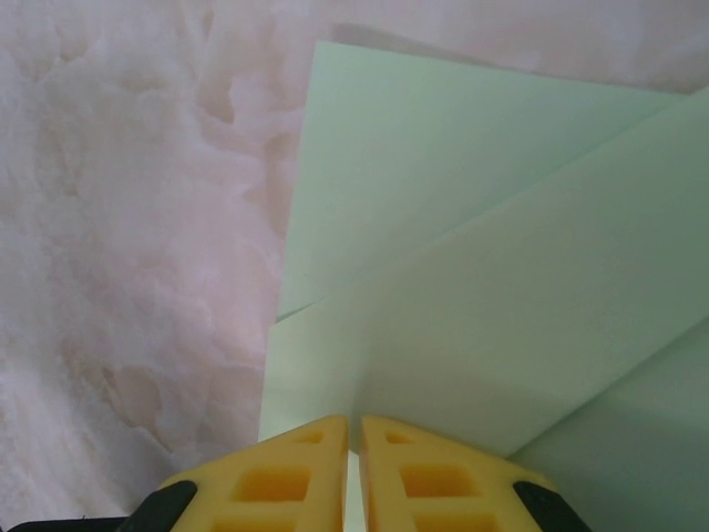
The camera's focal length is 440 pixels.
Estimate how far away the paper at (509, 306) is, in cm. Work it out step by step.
Physical size: about 3.3 cm
Edges: (464, 224), (568, 412)
Apparent size = sqrt((568 - 464)^2 + (412 - 224)^2) = 215 px
Distance = focal length * physical size / apparent size = 440 * 3.3 / 215 = 6.8 cm
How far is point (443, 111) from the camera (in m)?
0.070
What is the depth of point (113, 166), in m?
0.132
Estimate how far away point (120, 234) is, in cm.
13.7
